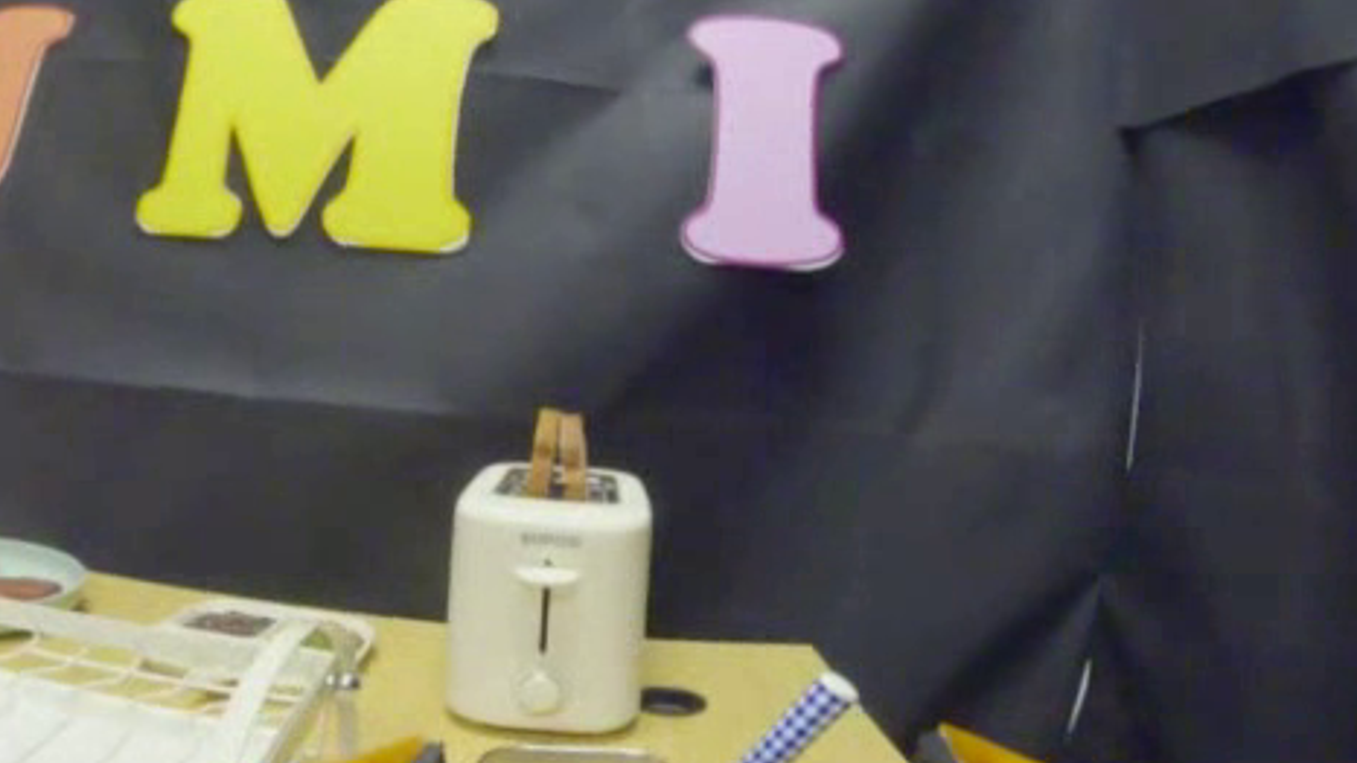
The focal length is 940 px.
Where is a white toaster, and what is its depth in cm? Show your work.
Pixel: (548, 548)
Endpoints: (451, 590), (645, 606)
Span in pixels = √((645 - 451)² + (606 - 590)²) = 195 px
Actual span ≈ 11.7 cm
Distance = focal length × actual span / span in pixels = 940 × 11.7 / 195 = 56.4 cm
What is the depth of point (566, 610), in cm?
53.2
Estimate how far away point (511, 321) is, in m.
0.883
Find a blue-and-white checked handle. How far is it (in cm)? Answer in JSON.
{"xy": [822, 703], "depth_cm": 25.1}
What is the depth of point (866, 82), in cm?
95.1
